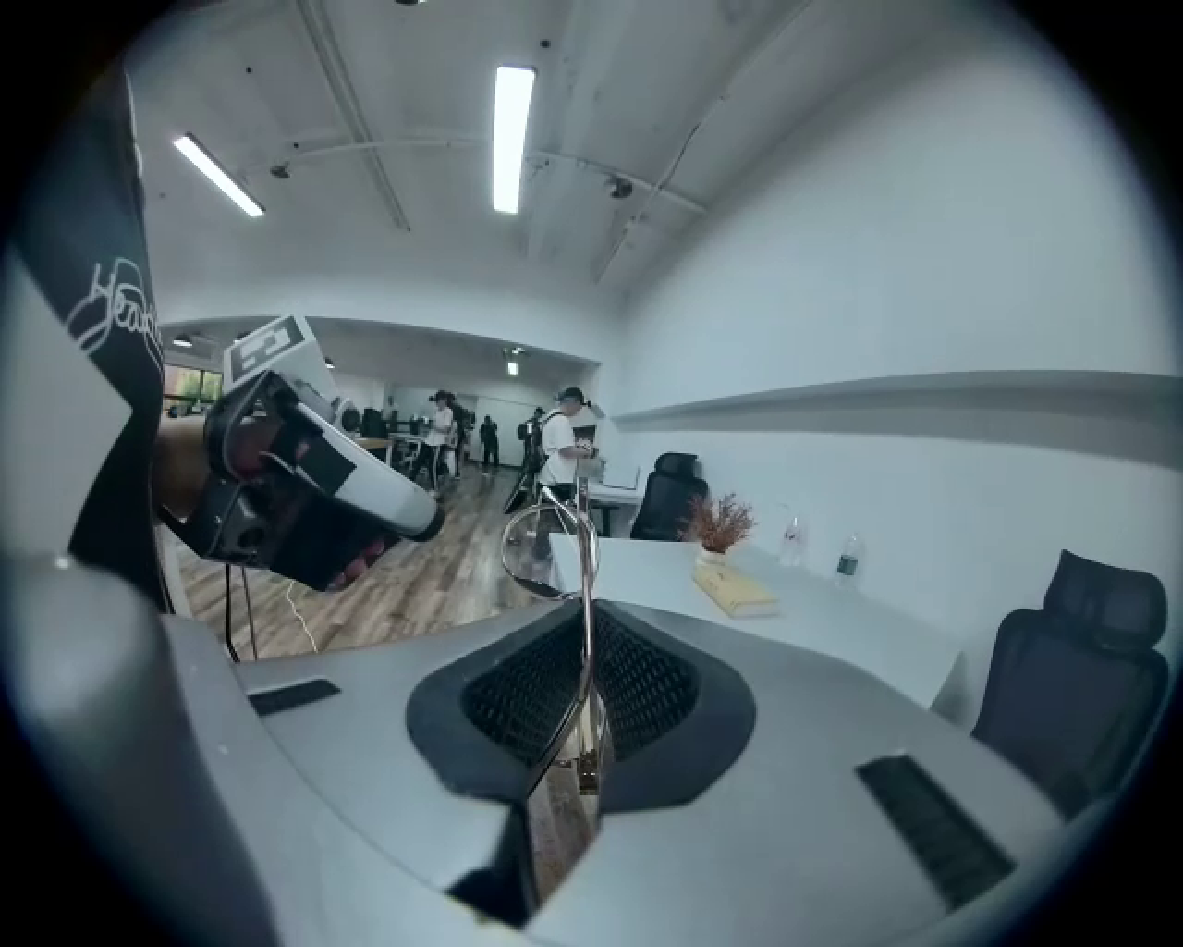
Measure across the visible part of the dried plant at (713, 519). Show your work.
Real size ≈ 19.9 cm
Edges: (690, 513), (751, 531)
Size in pixels = sqrt((751 - 690)^2 + (531 - 513)^2) = 64 px
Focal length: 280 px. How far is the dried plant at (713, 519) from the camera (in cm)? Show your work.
Distance from the camera = focal length * real size / size in pixels = 280 * 19.9 / 64 = 87.1 cm
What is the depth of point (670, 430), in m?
2.213
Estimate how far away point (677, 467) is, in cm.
180.2
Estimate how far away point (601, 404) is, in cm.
326.4
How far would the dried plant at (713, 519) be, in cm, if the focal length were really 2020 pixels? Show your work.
Distance from the camera = focal length * real size / size in pixels = 2020 * 19.9 / 64 = 628.1 cm
